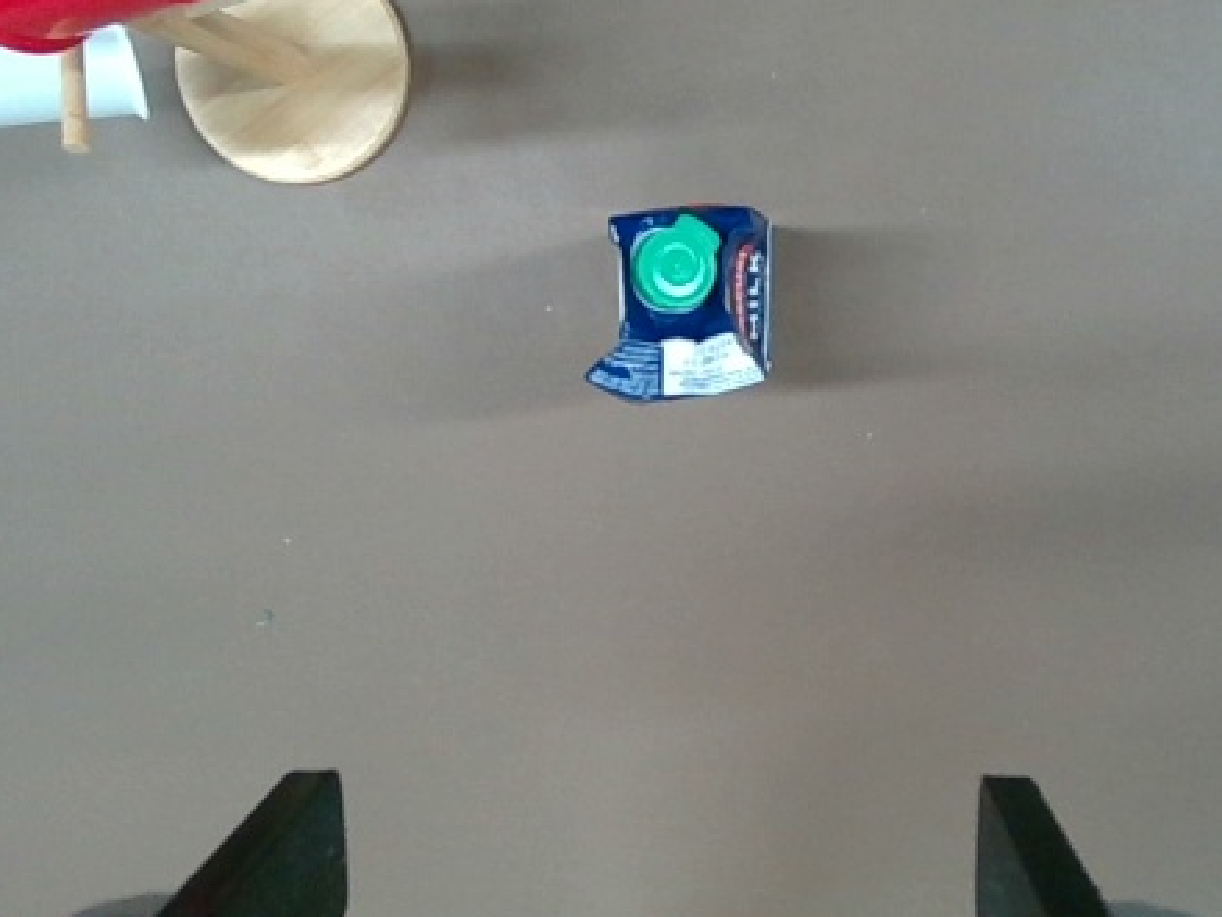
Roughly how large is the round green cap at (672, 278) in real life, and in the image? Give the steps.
True span ≈ 3.5 cm
Opposite edges: (669, 312), (679, 218)
Span in the image = √((679 − 669)² + (312 − 218)²) = 95 px
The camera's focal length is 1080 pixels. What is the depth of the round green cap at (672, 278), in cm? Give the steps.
Depth = focal length × true span / span in the image = 1080 × 3.5 / 95 = 39.8 cm
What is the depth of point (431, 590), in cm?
63.2
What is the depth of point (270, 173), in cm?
58.0
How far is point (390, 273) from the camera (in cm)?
60.2
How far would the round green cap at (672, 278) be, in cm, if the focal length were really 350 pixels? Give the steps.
Depth = focal length × true span / span in the image = 350 × 3.5 / 95 = 12.9 cm
